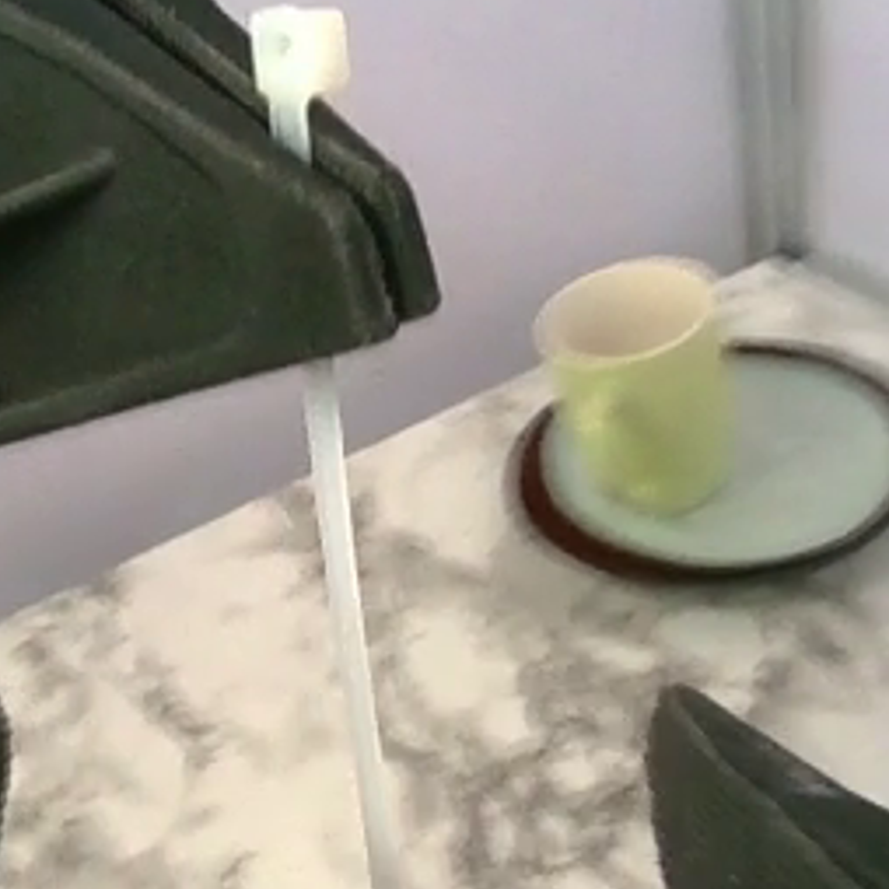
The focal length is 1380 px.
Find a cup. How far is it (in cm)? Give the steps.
Pixel: (628, 334)
Edges: (611, 268), (690, 508)
Apparent size = sqrt((690 - 611)**2 + (508 - 268)**2) = 253 px
Real size ~ 11.9 cm
Depth = focal length * real size / apparent size = 1380 * 11.9 / 253 = 64.9 cm
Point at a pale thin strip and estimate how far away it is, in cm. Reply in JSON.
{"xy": [292, 113], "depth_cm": 11.6}
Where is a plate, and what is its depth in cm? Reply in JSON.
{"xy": [827, 463], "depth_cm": 66.4}
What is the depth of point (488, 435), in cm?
79.4
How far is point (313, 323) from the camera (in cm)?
11.7
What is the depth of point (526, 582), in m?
0.684
